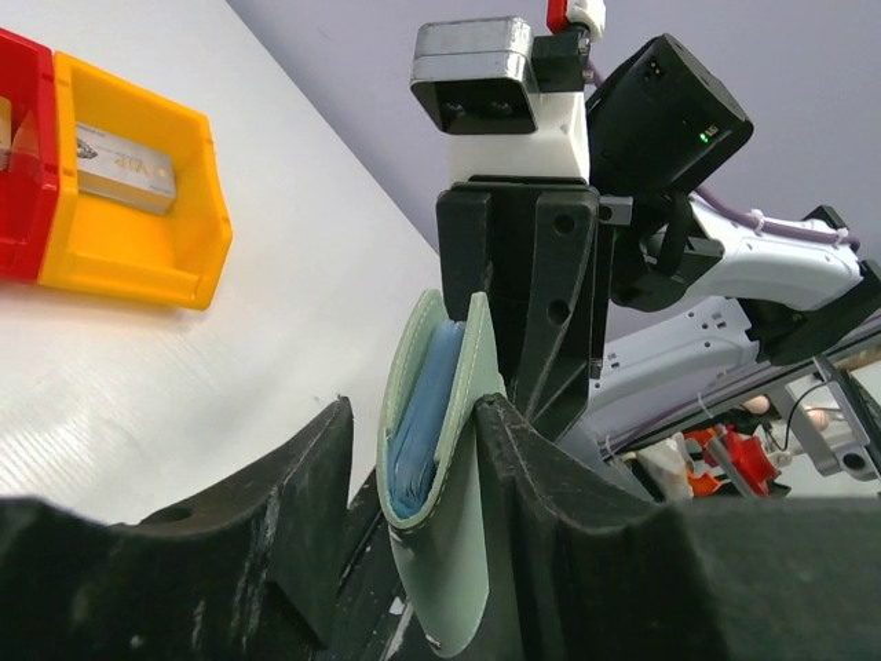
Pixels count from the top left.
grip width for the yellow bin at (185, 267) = 4.7 inches
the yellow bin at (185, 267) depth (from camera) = 18.2 inches
